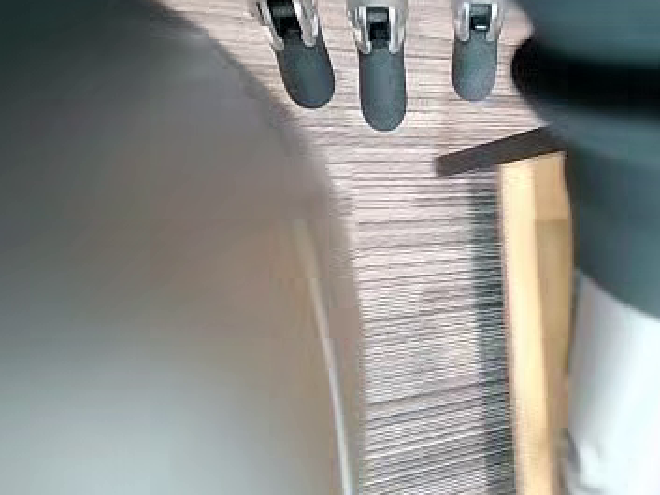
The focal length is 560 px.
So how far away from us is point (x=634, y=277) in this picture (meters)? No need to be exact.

0.06 m

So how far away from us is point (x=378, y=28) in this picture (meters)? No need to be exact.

0.14 m

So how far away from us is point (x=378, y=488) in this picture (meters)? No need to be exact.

0.55 m

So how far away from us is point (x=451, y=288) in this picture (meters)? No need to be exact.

0.57 m

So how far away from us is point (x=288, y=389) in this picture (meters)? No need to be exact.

0.13 m

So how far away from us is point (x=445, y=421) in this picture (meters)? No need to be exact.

0.57 m

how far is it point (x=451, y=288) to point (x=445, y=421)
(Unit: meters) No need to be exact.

0.13 m

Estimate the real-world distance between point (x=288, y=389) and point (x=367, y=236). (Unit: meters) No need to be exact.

0.42 m

